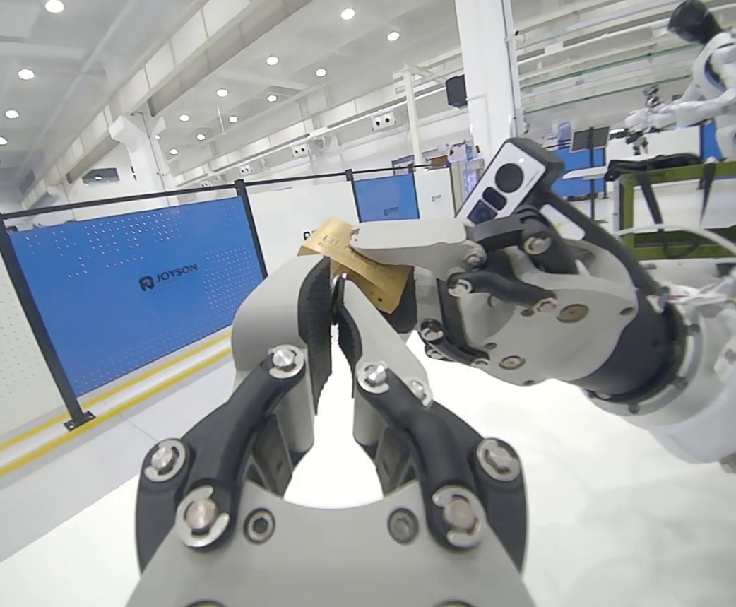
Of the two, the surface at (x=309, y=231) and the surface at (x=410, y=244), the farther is the surface at (x=309, y=231).
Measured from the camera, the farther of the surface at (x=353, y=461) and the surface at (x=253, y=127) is the surface at (x=253, y=127).
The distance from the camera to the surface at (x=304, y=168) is 6.56 m.
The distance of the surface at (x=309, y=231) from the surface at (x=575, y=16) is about 4.96 m.
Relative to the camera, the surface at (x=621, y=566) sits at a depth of 0.26 m.
